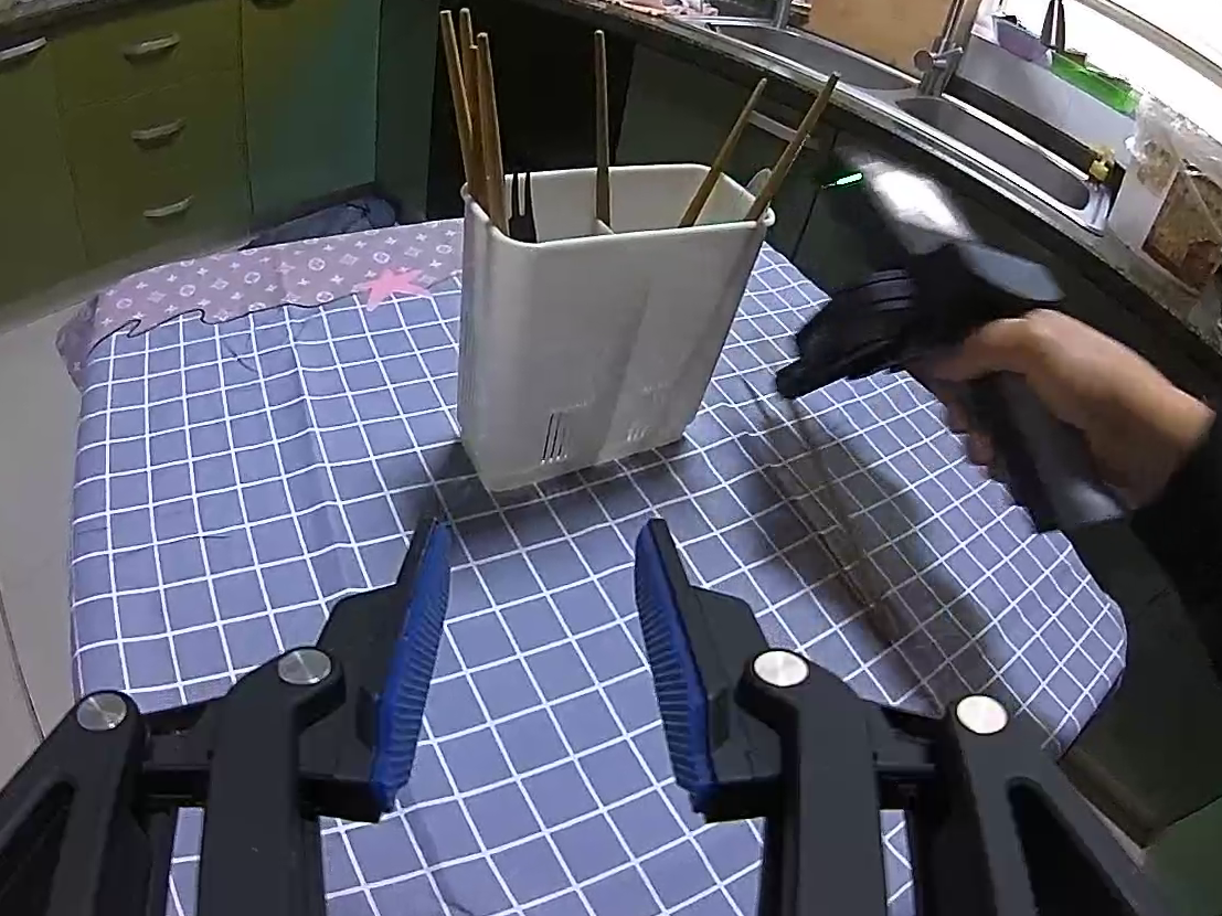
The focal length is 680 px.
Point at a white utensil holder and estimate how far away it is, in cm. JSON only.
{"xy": [591, 336], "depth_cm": 31.0}
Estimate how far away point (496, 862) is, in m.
0.221
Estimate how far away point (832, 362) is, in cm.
33.9
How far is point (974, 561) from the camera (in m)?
0.363
